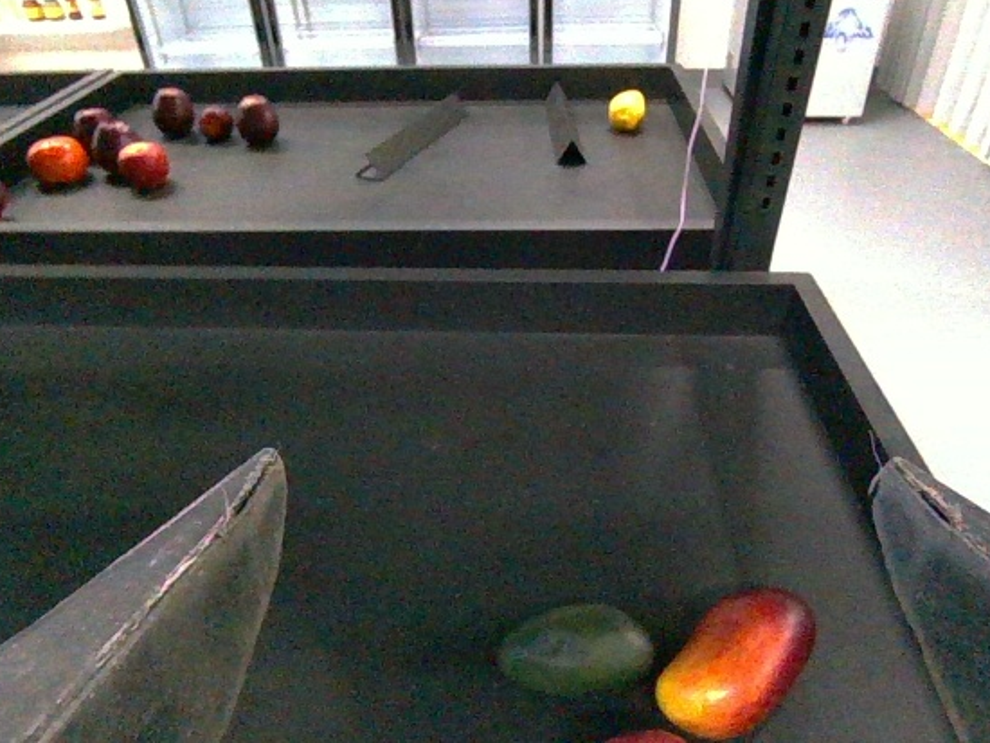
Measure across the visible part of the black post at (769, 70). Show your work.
Physical size ≈ 6.7 cm
Endpoints: (741, 66), (812, 78)
Apparent size = sqrt((812 - 741)^2 + (78 - 66)^2) = 72 px
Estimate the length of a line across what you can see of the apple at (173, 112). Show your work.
Physical size ≈ 9.2 cm
Endpoints: (173, 87), (173, 137)
Apparent size = 137 - 87 = 50 px
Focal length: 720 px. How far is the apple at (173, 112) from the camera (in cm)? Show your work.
Depth = focal length * physical size / apparent size = 720 * 9.2 / 50 = 132.5 cm
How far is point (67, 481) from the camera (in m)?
0.638
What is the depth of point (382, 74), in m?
1.494
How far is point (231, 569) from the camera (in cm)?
8.2
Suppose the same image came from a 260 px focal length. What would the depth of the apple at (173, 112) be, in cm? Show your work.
Depth = focal length * physical size / apparent size = 260 * 9.2 / 50 = 47.8 cm
